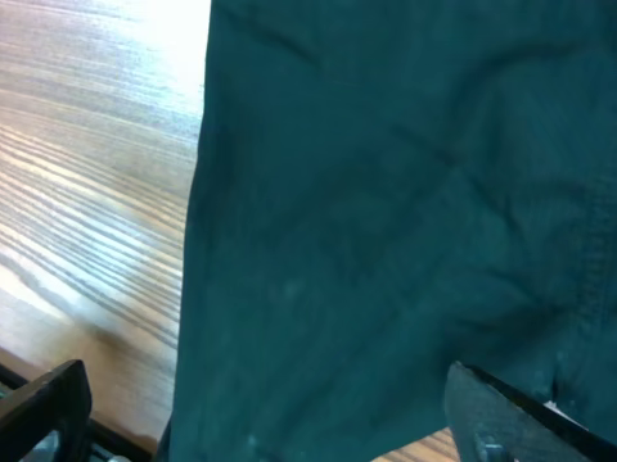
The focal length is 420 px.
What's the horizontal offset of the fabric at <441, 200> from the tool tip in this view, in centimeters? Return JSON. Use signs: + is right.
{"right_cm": 8.3}
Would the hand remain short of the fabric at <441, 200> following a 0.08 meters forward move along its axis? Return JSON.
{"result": true}
